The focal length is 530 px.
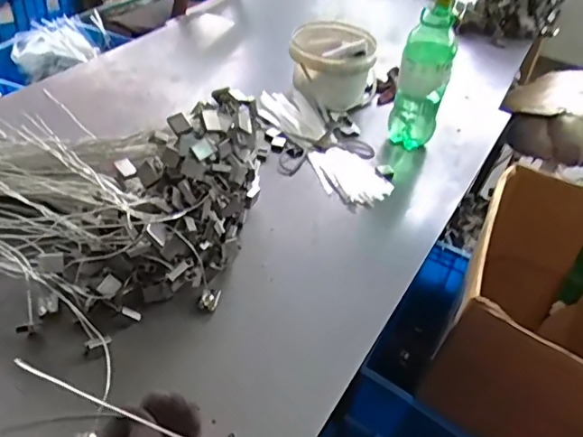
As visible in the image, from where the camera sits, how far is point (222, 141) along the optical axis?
2.657 feet

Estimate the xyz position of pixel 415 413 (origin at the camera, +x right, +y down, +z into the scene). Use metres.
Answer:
(0.251, 0.395, 1.066)

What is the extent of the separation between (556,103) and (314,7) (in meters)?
1.343

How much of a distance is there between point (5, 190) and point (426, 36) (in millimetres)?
847

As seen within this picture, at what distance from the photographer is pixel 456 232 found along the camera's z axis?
1.591m

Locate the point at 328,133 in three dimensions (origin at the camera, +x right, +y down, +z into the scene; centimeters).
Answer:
(8.5, -19.8, 122.4)

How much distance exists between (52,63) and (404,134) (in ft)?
4.301

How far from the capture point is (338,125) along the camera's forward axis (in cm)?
125.9

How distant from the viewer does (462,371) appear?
964mm

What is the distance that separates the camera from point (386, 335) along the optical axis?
1.354 meters

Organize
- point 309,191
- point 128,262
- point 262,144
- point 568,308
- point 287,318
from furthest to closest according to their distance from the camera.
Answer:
point 568,308
point 262,144
point 309,191
point 287,318
point 128,262

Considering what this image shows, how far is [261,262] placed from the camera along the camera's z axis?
0.900 meters

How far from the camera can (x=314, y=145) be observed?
1.184 m

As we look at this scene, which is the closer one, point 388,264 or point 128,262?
point 128,262

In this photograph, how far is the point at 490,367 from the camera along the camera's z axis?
2.977 feet

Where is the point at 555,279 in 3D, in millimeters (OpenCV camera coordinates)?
(634, 146, 1265)

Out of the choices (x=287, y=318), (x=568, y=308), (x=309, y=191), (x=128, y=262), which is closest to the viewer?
(x=128, y=262)

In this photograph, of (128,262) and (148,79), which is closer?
(128,262)

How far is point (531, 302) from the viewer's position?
1319 millimetres

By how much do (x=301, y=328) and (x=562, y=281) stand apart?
0.767 m

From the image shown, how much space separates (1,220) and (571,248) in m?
1.165

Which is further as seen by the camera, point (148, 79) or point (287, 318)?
point (148, 79)

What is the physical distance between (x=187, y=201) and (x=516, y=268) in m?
0.889
